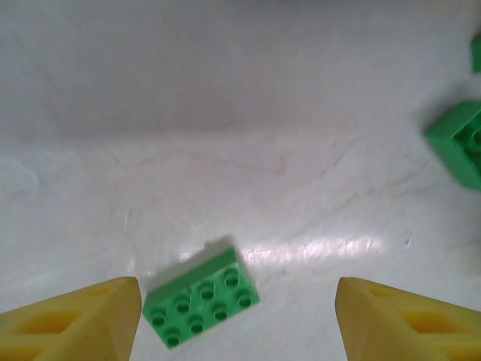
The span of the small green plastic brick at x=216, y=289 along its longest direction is 6.3 centimeters.
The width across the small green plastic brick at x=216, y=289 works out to 3.5 centimeters.
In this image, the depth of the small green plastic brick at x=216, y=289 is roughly 17.3 centimeters.
